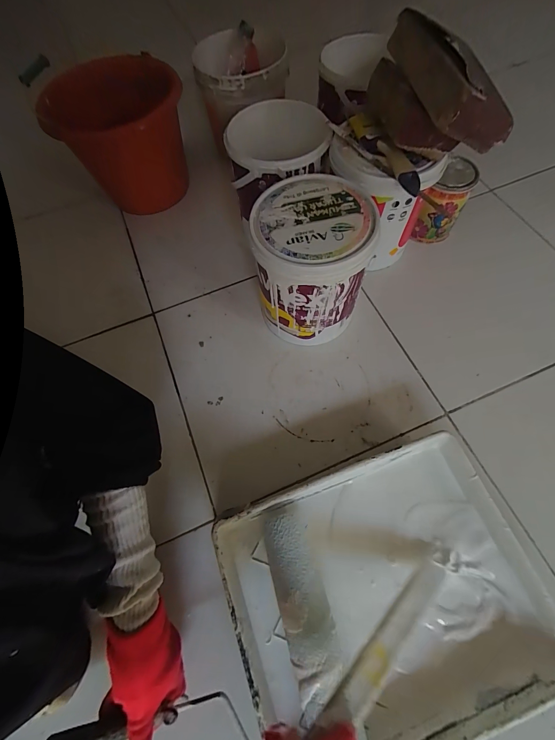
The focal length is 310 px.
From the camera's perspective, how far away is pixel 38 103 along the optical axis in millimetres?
596

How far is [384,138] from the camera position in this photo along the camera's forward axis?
46.1cm

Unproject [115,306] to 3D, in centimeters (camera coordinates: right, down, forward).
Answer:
(-30.8, -12.0, 58.9)

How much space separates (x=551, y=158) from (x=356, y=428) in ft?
3.119

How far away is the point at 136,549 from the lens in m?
0.322

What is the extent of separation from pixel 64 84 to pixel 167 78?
0.683 feet

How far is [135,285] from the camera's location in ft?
2.050

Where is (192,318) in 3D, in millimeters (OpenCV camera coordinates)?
(-167, -100, 607)

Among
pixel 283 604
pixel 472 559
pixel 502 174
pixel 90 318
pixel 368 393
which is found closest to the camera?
pixel 283 604

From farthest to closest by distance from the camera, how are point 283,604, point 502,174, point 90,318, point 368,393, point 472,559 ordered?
point 502,174 → point 90,318 → point 368,393 → point 472,559 → point 283,604

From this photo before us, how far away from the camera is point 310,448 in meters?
0.498

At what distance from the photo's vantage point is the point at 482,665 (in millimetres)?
355

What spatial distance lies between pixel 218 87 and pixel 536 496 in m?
0.936

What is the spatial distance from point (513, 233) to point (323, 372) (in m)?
0.479

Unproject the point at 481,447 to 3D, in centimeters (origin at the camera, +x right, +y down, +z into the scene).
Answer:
(33.5, 12.8, 51.0)

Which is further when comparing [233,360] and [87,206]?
[87,206]

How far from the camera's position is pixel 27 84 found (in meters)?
0.593

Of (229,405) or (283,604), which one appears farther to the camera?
(229,405)

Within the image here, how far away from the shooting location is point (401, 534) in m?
0.410

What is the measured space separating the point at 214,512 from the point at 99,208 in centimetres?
72.2

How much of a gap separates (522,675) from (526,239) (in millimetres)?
684

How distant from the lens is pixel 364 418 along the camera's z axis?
1.681 feet
